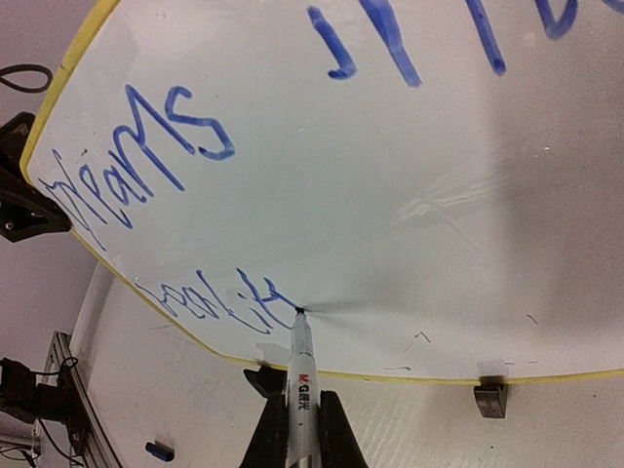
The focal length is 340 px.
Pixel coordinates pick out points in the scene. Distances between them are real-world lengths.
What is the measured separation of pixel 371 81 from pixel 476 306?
85mm

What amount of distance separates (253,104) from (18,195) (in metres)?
0.181

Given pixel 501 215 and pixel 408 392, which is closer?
pixel 501 215

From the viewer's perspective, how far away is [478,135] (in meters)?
0.064

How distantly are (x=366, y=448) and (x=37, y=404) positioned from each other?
1.917ft

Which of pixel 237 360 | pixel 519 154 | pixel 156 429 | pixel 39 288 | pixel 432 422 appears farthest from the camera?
pixel 39 288

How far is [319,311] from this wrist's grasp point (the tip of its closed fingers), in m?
0.055

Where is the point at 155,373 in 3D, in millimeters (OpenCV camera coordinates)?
(-176, 163, 348)

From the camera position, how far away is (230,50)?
68 millimetres

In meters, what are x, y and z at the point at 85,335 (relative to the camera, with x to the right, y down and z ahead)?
(-0.412, 0.187, 0.520)

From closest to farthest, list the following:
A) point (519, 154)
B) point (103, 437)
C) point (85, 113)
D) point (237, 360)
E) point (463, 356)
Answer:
point (519, 154) < point (85, 113) < point (463, 356) < point (237, 360) < point (103, 437)

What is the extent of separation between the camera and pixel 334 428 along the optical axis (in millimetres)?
75

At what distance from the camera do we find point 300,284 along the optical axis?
133 millimetres

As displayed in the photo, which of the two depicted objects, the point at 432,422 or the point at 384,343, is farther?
the point at 432,422

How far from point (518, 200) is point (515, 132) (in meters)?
0.019

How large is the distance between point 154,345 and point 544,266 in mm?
405

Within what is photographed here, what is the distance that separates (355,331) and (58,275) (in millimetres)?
662

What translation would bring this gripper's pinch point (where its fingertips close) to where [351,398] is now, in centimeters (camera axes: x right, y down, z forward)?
(2.9, 5.8, 11.3)

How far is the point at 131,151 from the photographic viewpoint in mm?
107

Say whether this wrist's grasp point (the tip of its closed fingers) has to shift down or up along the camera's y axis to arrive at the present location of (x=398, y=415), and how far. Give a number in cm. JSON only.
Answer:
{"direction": "down", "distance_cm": 6.1}

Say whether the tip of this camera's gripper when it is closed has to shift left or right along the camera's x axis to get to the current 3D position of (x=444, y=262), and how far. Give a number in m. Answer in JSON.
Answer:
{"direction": "right", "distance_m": 0.041}

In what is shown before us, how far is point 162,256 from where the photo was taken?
0.161 metres

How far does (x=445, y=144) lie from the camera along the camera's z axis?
69mm

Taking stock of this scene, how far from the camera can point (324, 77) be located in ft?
0.221

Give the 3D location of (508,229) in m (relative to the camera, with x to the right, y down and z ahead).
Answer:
(0.055, -0.002, 0.079)

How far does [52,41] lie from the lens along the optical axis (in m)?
0.450
